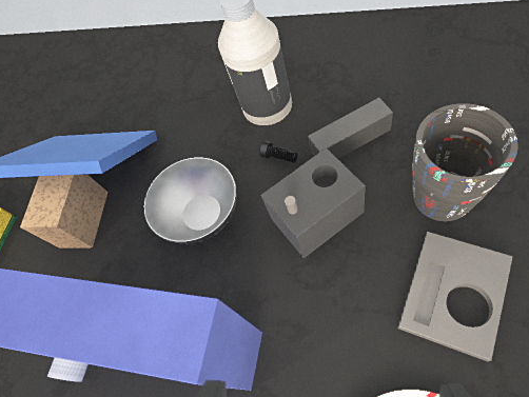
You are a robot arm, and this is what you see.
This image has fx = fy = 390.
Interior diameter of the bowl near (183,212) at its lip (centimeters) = 9.6
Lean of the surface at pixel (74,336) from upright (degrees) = 90
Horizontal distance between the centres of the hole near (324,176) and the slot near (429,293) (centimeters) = 13.5
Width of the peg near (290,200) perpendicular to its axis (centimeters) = 1.0
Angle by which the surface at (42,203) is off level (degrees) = 0
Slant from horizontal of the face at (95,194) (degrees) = 90
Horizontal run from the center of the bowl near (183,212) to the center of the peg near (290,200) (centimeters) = 11.5
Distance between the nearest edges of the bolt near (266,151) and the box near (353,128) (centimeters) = 1.6
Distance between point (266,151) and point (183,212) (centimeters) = 11.5
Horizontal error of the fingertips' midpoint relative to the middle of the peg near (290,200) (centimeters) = 16.2
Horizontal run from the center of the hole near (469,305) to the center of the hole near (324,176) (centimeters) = 16.6
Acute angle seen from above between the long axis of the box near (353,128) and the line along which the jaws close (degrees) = 29
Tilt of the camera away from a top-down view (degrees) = 31
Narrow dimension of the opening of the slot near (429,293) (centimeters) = 1.4
